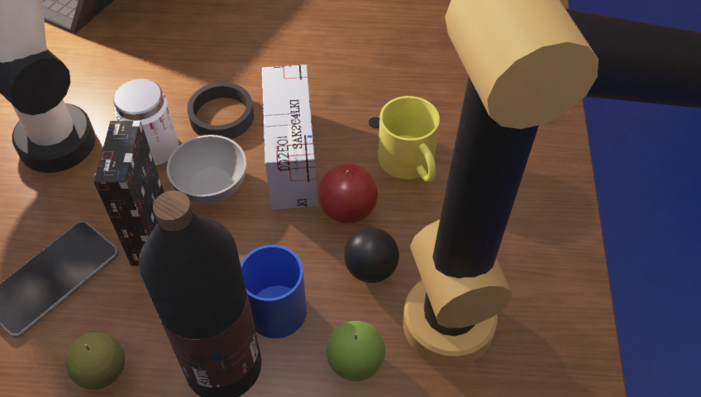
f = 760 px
Q: what is distance of the jar @ (151, 115) to the camera
A: 97.4 centimetres
Q: How far into the scene is the ball @ (371, 255), counting from the camera?
A: 88.9 centimetres
Q: In terms of distance from the camera, does the spot at (467, 112) exceed the mug @ (411, 125)?
A: nope
Q: Can you tell how far the spot at (506, 6) is from the camera?
A: 52.3 centimetres
